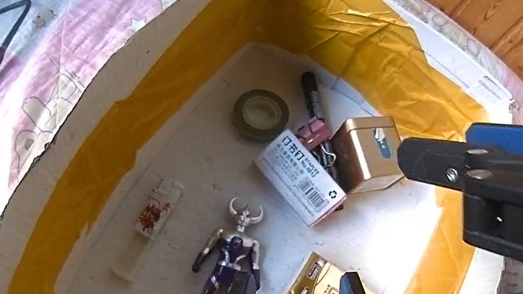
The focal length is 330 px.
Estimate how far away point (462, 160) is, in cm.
10.0
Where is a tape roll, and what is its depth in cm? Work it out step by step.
Location: (261, 112)
Opposite edges: (232, 111), (288, 121)
Span in the image = √((288 - 232)² + (121 - 111)²) = 57 px
Actual span ≈ 4.8 cm
Distance from the camera = focal length × actual span / span in the image = 330 × 4.8 / 57 = 27.8 cm
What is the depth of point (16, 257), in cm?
11.6
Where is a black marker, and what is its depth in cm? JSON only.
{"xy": [312, 94], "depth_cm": 28.6}
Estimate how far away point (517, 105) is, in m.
0.412
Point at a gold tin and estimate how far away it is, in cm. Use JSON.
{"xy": [364, 156], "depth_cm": 23.9}
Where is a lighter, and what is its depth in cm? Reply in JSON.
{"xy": [152, 217], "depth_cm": 21.6}
